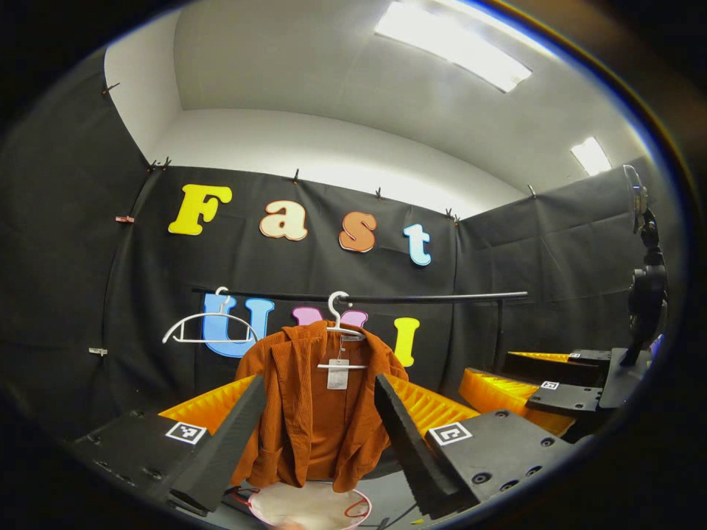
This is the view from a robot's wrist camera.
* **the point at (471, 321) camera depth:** 109 cm
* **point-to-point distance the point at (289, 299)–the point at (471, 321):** 97 cm
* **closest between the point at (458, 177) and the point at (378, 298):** the point at (378, 298)
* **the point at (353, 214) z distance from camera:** 123 cm
